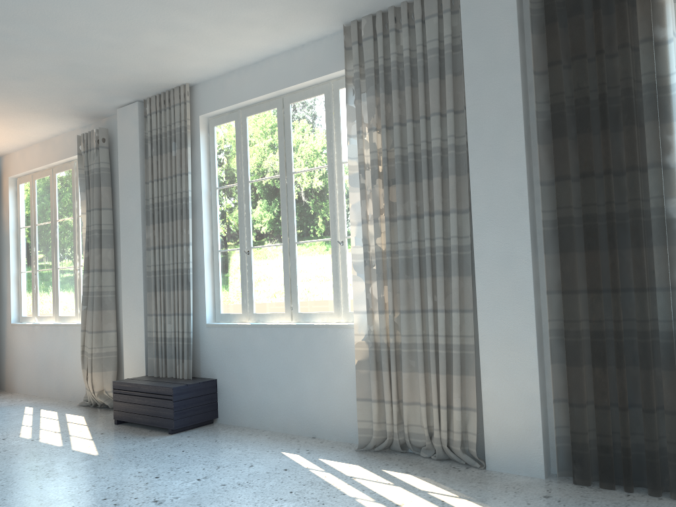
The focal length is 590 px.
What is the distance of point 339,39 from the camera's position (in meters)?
4.63

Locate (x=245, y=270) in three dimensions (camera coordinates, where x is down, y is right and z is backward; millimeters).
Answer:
(86, -850, -5366)

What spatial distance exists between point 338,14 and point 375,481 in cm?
329

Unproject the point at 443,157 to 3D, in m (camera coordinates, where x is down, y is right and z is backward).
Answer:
(-0.71, 0.73, -4.03)

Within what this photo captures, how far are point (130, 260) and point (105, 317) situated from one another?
74cm

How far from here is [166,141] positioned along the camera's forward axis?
5831 millimetres

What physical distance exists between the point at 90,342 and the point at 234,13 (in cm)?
382

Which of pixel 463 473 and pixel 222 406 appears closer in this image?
pixel 463 473

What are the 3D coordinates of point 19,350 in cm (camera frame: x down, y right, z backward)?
(119, -423, -777)

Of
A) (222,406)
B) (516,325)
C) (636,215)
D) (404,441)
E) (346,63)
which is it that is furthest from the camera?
(222,406)

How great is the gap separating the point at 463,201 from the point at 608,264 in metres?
1.00

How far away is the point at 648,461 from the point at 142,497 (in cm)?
290

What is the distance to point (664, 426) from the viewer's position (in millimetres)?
3239

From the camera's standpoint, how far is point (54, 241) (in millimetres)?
7464

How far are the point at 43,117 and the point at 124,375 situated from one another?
2.99m

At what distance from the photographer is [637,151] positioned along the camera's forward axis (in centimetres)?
324

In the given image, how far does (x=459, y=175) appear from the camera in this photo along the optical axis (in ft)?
13.0

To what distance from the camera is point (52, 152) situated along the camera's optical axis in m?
7.30

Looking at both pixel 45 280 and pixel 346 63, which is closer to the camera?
pixel 346 63

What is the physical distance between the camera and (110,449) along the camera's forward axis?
465 cm

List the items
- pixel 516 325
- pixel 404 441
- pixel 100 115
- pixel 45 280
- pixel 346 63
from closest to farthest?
pixel 516 325 → pixel 404 441 → pixel 346 63 → pixel 100 115 → pixel 45 280

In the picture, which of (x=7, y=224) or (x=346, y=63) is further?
(x=7, y=224)

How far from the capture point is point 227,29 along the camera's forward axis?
452 centimetres
